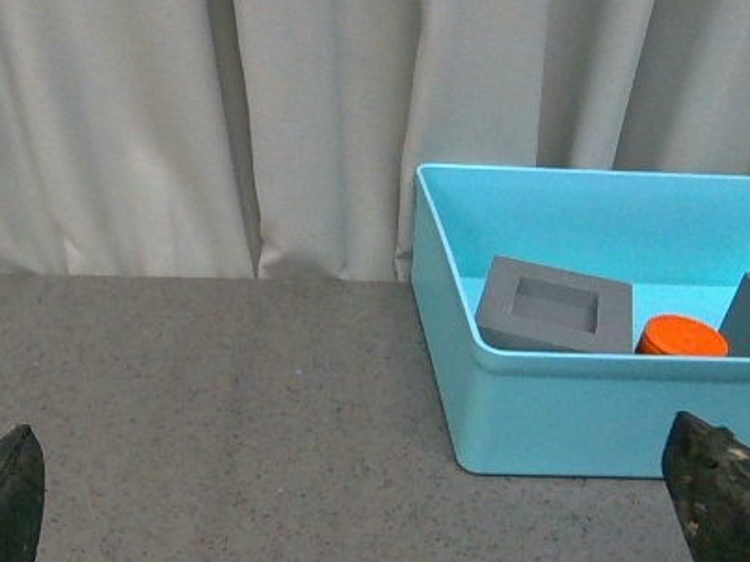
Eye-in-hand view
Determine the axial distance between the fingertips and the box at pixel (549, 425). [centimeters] approximately 25.4 centimetres
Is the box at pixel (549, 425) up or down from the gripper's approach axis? down
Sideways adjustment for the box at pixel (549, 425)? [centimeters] 14.7 centimetres right
